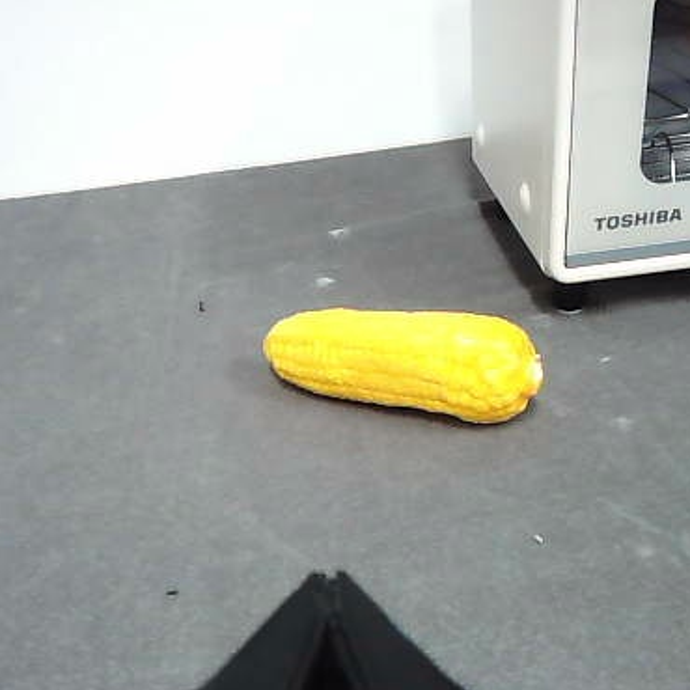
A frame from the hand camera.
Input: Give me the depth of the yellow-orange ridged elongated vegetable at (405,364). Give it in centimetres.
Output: 36.6 cm
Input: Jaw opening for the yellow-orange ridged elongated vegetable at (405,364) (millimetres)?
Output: 44 mm
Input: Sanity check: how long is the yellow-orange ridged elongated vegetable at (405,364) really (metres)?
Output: 0.136 m
